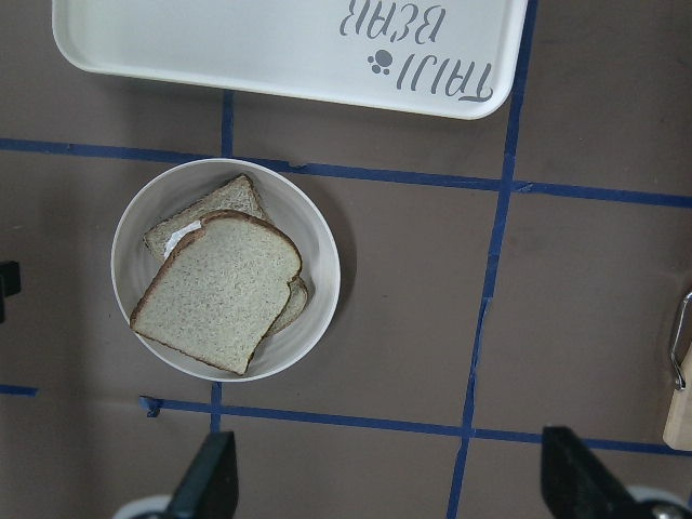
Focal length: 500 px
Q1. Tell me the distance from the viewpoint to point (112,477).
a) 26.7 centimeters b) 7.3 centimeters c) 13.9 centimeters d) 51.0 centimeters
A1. d

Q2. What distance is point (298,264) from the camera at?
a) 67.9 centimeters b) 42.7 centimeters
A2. b

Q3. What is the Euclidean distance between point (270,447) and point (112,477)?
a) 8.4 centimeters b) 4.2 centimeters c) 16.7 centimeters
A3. c

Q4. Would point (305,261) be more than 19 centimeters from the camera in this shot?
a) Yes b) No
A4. a

